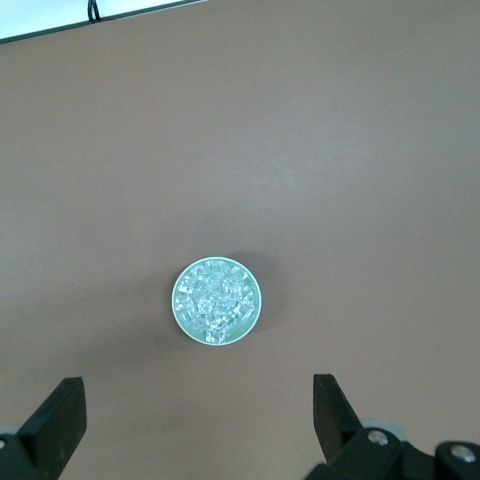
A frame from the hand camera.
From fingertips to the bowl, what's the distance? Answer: roughly 17.3 inches
